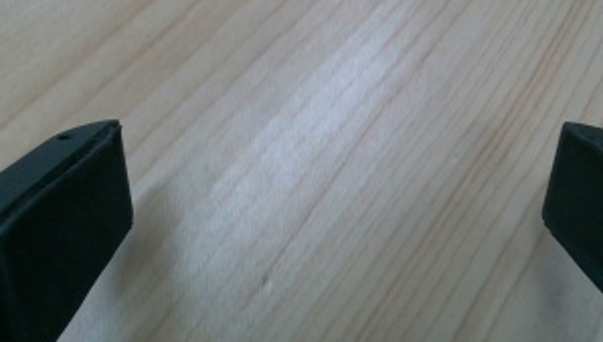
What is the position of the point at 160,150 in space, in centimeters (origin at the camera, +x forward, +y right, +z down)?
(11.3, -3.6, -0.5)

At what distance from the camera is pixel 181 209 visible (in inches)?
4.25

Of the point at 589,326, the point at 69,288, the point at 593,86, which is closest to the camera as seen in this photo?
the point at 69,288

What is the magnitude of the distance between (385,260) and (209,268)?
0.135 ft

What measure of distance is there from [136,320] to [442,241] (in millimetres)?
73

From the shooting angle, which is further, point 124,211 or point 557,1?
point 557,1

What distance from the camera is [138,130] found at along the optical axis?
114 millimetres

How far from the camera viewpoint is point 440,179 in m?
0.112

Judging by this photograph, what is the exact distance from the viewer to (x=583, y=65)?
0.125 meters

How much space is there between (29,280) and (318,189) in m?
0.065

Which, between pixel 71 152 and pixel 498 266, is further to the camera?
pixel 498 266

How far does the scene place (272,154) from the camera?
113mm

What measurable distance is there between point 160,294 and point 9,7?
96 mm

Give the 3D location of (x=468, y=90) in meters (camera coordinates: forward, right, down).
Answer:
(0.121, 0.047, -0.023)

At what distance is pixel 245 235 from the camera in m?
0.106

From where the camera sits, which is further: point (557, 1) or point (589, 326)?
point (557, 1)

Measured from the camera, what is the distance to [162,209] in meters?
0.108

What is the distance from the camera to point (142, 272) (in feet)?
0.337

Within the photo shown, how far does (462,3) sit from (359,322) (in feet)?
0.323

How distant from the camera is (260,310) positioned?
101 mm

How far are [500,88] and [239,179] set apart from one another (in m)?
0.077

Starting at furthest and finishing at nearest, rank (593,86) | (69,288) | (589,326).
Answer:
(593,86) → (589,326) → (69,288)

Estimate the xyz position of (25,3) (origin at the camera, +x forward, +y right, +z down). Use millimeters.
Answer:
(127, -81, -50)
